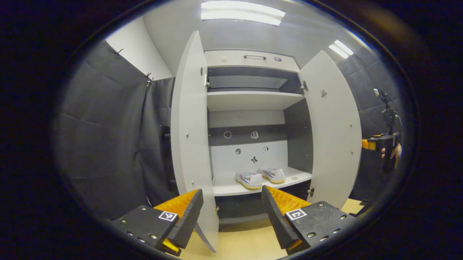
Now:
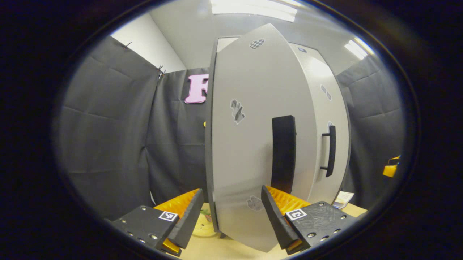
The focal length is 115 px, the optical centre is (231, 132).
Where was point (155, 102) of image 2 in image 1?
[145, 109]
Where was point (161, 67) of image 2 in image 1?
[149, 75]
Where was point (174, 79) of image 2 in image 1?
[162, 86]
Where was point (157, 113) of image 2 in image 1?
[147, 120]
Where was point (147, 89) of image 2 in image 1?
[137, 97]
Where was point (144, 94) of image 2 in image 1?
[135, 101]
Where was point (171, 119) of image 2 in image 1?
[161, 125]
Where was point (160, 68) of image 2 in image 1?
[148, 75]
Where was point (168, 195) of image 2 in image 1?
[163, 196]
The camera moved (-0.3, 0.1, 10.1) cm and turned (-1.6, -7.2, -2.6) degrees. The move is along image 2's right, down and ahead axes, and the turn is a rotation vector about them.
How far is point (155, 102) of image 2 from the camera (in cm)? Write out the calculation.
Same point in image 1: (145, 109)
Lens distortion: too large to triangulate
Estimated depth ≈ 94.8 cm
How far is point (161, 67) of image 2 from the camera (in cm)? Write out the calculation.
Same point in image 1: (149, 75)
Lens distortion: too large to triangulate
Estimated depth ≈ 107.2 cm
